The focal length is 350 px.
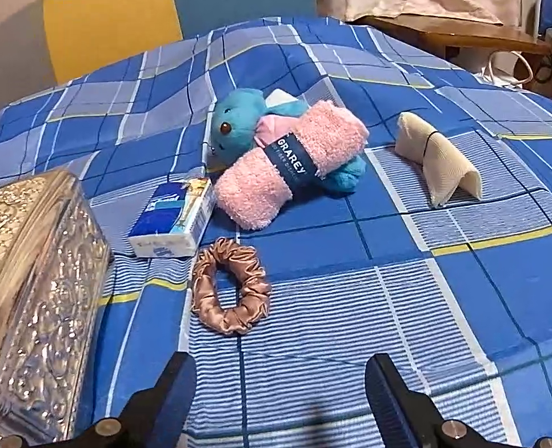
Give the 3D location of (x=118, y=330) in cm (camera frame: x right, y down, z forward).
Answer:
(-11.1, 7.2, 22.1)

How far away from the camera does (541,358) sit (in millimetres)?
158

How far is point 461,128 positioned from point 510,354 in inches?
11.13

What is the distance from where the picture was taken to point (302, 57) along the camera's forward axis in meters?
0.50

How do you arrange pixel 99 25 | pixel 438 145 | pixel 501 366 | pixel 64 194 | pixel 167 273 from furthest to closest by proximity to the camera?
pixel 99 25, pixel 438 145, pixel 167 273, pixel 64 194, pixel 501 366

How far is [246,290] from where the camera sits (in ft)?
0.73

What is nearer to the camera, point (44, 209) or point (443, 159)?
point (44, 209)

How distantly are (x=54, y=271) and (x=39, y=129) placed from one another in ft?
1.86

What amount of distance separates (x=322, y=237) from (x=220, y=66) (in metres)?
0.43

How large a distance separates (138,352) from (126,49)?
0.90 meters

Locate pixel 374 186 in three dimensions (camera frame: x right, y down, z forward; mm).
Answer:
(89, -35, 312)

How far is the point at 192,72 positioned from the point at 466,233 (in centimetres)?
56.8

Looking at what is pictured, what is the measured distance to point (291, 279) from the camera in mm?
241

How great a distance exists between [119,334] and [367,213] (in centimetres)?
21.3

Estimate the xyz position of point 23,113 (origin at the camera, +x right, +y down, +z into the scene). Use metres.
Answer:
(-0.553, -0.264, 0.605)

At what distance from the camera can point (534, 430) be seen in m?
0.13

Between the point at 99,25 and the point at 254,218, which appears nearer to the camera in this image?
the point at 254,218

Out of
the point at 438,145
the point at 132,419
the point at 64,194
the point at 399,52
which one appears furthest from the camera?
the point at 399,52

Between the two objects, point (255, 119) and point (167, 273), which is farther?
point (255, 119)

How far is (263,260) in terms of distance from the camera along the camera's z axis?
25.9cm

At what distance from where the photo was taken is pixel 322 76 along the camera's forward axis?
457 mm

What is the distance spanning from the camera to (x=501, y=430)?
13.3 centimetres

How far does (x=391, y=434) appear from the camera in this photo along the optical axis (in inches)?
3.17
